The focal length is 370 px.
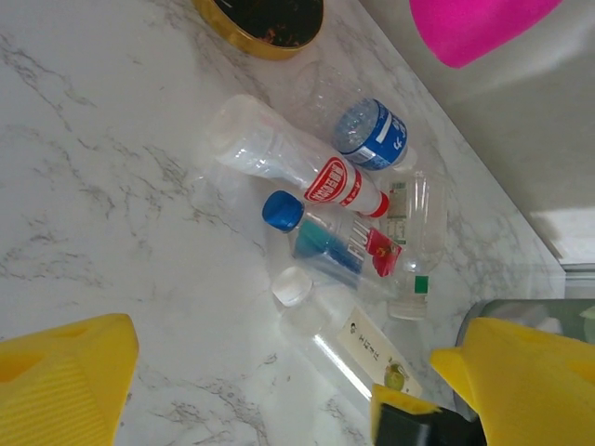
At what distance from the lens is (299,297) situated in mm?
295

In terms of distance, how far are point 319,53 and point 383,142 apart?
13.1 cm

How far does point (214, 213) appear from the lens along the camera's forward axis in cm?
30.1

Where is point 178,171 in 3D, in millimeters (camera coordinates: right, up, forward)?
(-93, 39, 287)

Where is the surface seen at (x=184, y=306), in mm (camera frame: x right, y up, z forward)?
(-85, -65, 277)

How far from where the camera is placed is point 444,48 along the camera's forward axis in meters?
0.267

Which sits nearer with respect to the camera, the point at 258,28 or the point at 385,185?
the point at 258,28

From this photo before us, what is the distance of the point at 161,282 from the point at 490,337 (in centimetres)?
23.6

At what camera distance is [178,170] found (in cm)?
28.7

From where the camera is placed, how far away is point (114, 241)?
9.95 inches

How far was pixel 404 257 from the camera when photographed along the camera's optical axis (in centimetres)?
38.4

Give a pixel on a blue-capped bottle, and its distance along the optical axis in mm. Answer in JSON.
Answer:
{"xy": [325, 246], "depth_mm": 310}

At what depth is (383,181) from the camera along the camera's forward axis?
1.373ft

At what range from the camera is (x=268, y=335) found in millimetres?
317

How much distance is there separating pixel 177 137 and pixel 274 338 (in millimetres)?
189

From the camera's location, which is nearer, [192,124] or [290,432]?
[192,124]

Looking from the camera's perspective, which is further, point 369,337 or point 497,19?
point 369,337

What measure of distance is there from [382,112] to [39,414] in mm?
344
